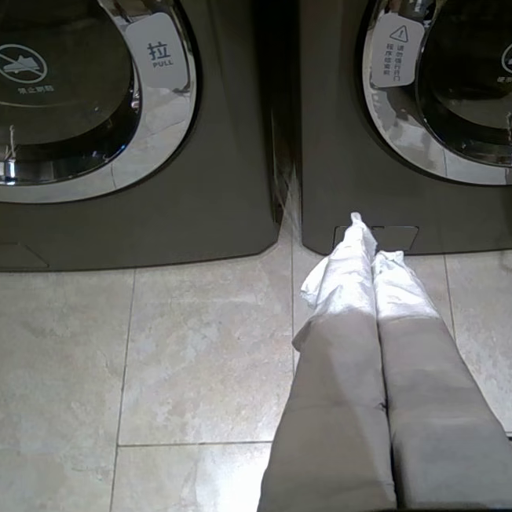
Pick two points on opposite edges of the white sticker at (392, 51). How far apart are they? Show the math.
Actual size ≈ 5.4 cm
Edge pixels: (371, 47), (417, 57)
Size in the image = √((417 − 371)² + (57 − 47)²) = 47 px
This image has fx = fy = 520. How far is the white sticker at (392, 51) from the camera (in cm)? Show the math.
Distance from the camera = focal length × actual size / size in the image = 520 × 5.4 / 47 = 59.7 cm
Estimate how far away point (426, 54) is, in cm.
60.6
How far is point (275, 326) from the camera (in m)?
1.081
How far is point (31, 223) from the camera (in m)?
0.894
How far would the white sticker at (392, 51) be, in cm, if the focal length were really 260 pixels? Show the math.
Distance from the camera = focal length × actual size / size in the image = 260 × 5.4 / 47 = 29.9 cm
